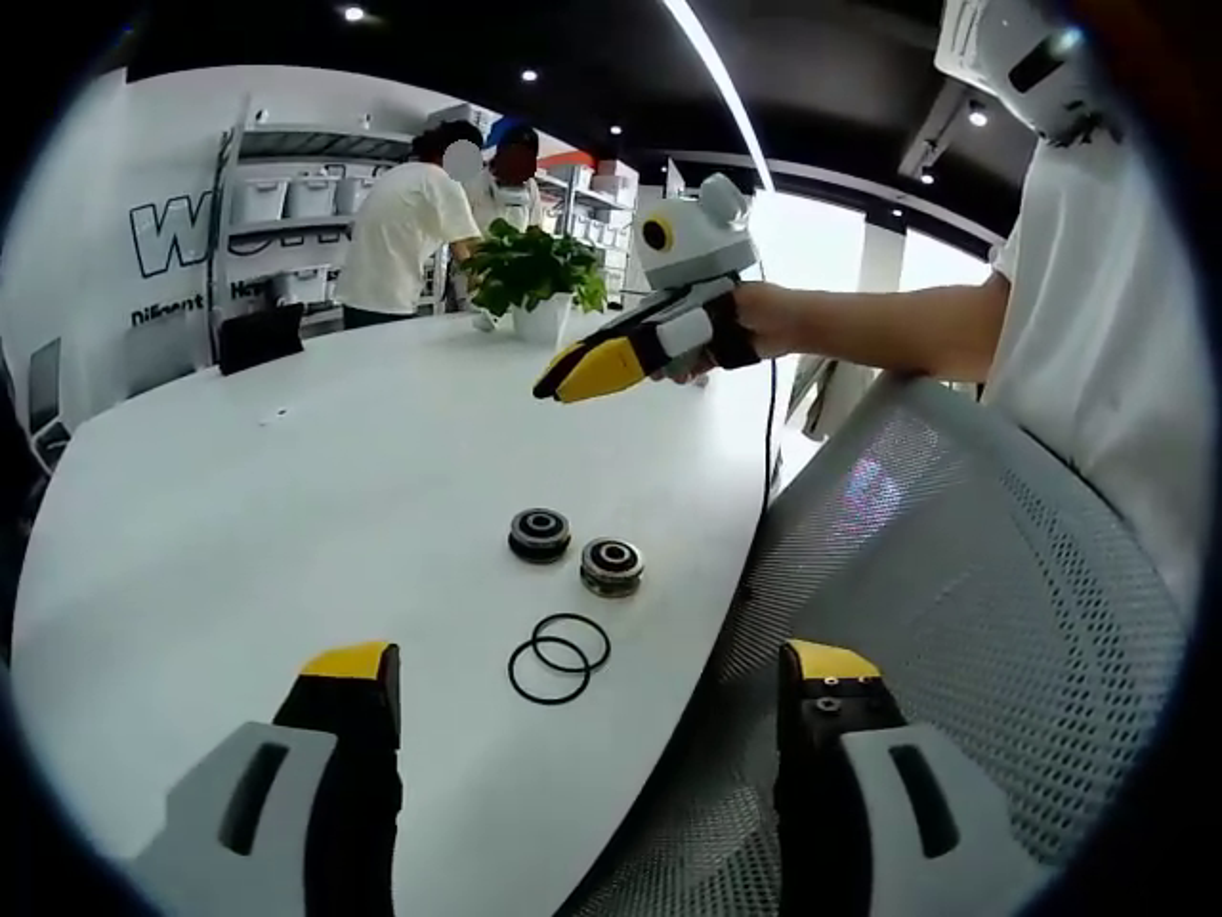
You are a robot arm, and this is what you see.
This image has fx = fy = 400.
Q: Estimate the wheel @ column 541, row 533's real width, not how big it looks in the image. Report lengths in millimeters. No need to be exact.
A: Approximately 42 millimetres
